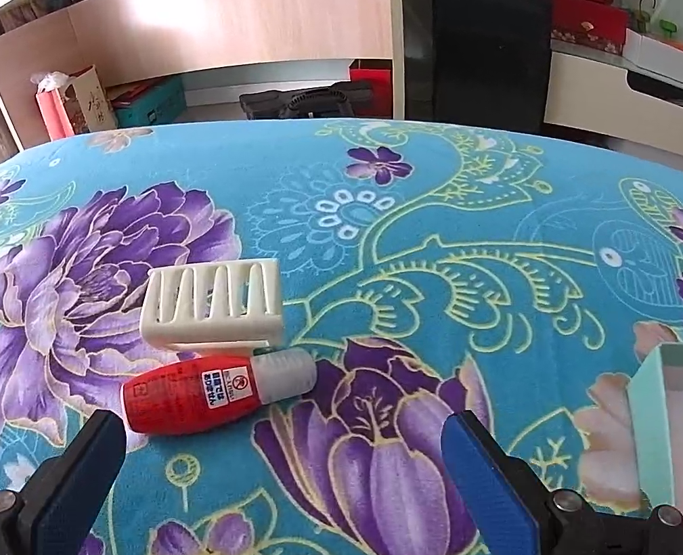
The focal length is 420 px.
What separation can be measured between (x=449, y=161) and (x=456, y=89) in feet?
3.11

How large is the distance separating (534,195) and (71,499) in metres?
0.27

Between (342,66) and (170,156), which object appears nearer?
(170,156)

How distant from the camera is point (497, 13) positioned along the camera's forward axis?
34.53 inches

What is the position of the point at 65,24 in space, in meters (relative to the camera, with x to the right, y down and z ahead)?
(-0.982, -0.988, 1.085)

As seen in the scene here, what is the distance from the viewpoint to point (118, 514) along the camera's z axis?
11.8 cm

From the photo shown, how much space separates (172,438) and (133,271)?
11.1cm

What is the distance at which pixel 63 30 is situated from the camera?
109.0cm

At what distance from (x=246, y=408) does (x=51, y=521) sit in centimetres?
9.4

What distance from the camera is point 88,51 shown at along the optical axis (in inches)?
47.82

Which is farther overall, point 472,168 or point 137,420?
point 472,168

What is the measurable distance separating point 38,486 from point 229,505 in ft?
0.26

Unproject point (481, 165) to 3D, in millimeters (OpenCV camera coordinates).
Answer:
(96, -75, 263)

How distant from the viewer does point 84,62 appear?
1.23m

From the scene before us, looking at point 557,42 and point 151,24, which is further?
point 151,24

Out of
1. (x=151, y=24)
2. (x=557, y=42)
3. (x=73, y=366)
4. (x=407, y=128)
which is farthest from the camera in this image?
(x=151, y=24)

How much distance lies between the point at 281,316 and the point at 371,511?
74 mm

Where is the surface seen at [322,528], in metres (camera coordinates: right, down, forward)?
(-0.004, 0.084, 0.121)

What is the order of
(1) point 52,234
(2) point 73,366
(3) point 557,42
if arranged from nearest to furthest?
(2) point 73,366
(1) point 52,234
(3) point 557,42

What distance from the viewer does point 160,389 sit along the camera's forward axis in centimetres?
13.8

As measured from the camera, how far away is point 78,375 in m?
0.16

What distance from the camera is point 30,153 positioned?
0.37m

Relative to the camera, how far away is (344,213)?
0.769 ft
